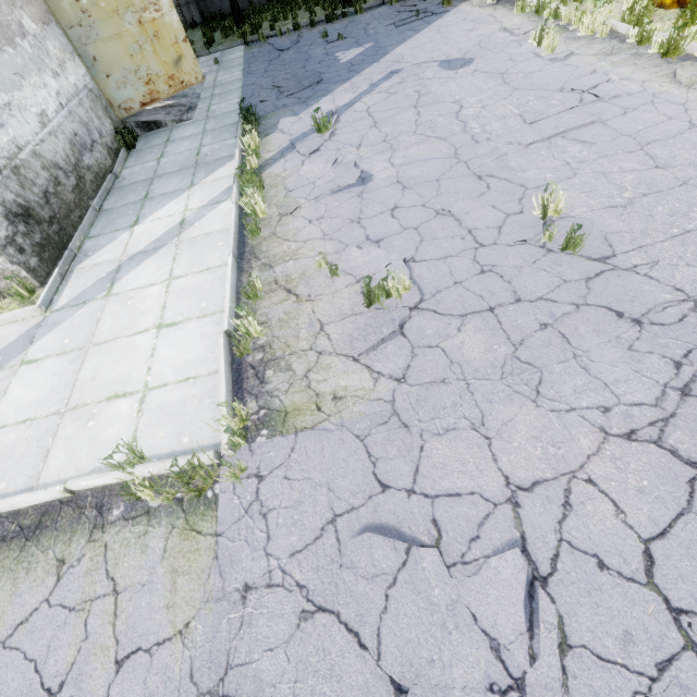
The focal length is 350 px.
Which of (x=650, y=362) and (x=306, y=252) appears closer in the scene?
(x=650, y=362)

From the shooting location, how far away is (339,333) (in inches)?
158

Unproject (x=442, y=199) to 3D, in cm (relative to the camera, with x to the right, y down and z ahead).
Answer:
(142, -224, 525)

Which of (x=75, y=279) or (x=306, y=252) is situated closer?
(x=306, y=252)

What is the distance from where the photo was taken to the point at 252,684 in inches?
91.2

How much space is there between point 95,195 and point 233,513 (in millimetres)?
8177

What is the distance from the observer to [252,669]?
7.75 feet

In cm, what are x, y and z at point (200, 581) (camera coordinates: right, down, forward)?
(-116, 183, 274)

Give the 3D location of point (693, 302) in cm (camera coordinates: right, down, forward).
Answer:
(339, -46, 343)

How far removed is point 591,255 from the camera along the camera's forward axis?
4035 millimetres

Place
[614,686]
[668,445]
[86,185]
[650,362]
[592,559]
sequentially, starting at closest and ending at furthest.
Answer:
[614,686] < [592,559] < [668,445] < [650,362] < [86,185]

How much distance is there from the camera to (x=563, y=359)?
10.9 feet

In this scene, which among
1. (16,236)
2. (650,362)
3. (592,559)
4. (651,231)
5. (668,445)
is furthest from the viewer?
(16,236)

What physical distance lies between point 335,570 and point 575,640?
158 centimetres

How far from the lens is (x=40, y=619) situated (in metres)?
2.79

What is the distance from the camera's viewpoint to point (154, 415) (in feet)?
12.5

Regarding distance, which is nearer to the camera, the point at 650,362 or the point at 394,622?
the point at 394,622

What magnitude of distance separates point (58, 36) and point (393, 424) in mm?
11398

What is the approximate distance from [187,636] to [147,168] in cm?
923

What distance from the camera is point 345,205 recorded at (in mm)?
5652

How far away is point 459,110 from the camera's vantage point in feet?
22.9

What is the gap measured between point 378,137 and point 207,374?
5.78 meters

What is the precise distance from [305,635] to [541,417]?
8.17 feet
